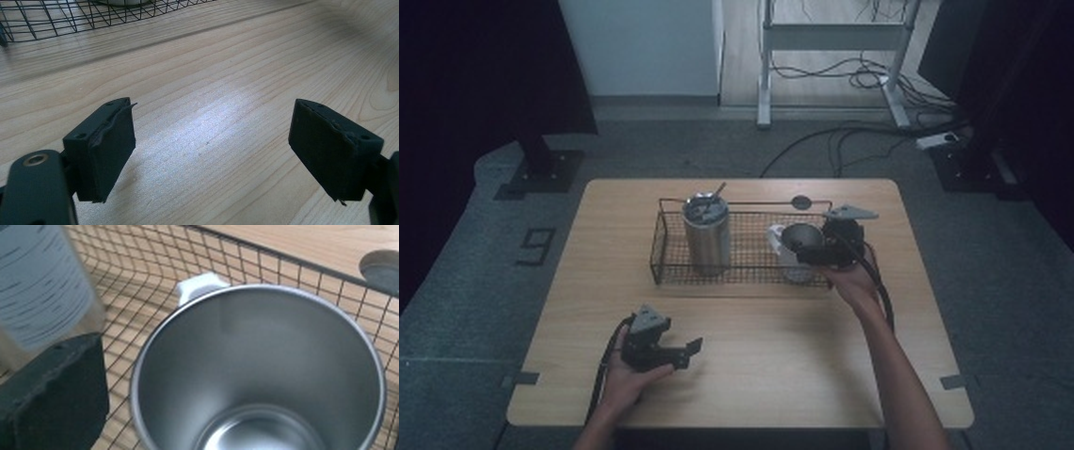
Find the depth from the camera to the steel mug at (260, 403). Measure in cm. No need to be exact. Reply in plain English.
Around 20 cm.
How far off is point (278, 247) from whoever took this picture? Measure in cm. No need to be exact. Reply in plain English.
Depth: 32 cm.
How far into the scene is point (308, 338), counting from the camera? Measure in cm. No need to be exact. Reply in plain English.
It's 16 cm away.
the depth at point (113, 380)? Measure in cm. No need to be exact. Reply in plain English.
Maybe 26 cm.
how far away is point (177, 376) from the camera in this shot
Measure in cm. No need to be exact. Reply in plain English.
It's about 16 cm away.
